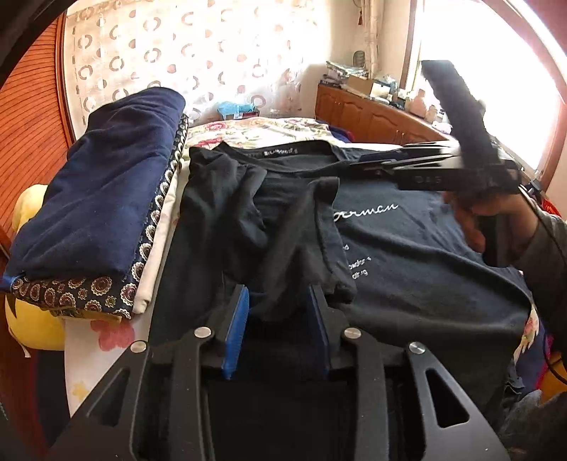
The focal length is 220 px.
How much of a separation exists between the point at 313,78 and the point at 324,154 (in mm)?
1976

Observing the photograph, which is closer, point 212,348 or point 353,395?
point 353,395

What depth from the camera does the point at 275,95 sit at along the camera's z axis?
5.567 ft

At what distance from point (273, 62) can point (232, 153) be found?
1.824 m

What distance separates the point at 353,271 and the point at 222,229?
0.123 meters

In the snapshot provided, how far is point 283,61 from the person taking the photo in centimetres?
147.4

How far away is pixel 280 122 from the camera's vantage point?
4.068 ft

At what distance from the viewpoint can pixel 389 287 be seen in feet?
0.579

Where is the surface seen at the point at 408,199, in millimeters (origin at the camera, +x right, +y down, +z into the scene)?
(190, -59, 277)

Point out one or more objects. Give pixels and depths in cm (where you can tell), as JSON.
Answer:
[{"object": "sleeve", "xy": [293, 248]}, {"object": "black T-shirt", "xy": [407, 269], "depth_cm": 19.2}, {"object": "wooden cabinet", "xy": [375, 113], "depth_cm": 134.2}]

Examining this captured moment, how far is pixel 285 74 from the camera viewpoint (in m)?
1.569

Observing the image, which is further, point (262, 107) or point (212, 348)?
point (262, 107)

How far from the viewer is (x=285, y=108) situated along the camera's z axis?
1.814m

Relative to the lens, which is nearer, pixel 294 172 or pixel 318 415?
pixel 318 415

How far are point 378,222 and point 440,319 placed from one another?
0.431 ft

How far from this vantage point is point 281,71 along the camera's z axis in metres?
1.537

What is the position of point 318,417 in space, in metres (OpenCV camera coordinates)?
(0.025, 0.113, 0.104)

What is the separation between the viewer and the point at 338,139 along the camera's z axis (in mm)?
1146
